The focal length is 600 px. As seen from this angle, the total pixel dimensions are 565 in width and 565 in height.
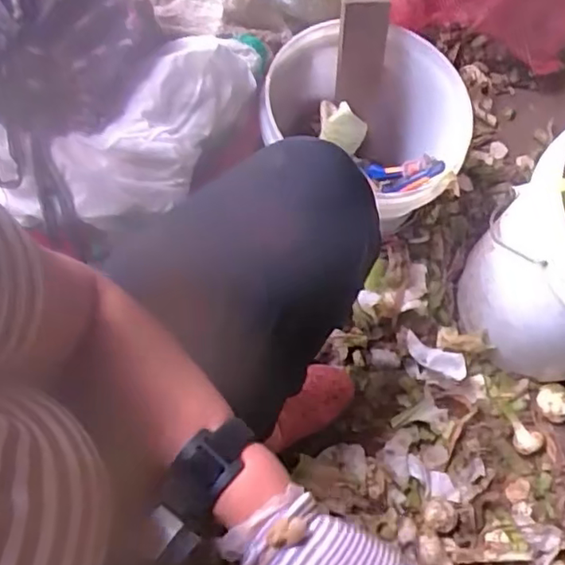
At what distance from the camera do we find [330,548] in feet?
1.158

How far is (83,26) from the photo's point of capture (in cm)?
57.7

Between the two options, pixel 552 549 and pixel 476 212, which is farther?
pixel 476 212

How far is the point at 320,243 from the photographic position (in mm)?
510

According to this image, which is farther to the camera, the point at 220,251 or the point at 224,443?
the point at 220,251

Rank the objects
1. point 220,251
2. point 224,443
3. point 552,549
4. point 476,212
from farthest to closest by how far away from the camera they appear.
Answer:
point 476,212 > point 552,549 > point 220,251 > point 224,443

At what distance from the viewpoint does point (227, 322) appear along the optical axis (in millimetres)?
558

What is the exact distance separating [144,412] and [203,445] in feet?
0.166

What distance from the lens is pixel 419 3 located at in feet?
2.618

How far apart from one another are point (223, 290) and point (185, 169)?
0.138 m

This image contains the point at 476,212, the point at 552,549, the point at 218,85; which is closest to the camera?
the point at 218,85

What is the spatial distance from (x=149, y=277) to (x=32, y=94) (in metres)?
0.201

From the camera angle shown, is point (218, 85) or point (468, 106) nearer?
point (218, 85)

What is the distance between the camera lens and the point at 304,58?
72.5cm

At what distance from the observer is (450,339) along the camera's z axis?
31.08 inches

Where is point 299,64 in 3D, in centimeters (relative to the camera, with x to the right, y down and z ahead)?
(2.1, -26.4, 72.6)

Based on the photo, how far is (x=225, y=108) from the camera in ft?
2.136

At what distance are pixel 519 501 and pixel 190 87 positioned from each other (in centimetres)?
62.9

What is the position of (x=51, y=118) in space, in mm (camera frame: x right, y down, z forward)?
(-215, -152, 558)

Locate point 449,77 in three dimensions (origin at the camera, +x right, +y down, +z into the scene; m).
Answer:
(0.200, -0.245, 0.716)

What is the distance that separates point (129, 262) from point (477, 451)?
507 millimetres

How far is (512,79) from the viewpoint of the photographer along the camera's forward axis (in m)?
0.963

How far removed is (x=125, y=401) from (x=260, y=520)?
11.6 centimetres
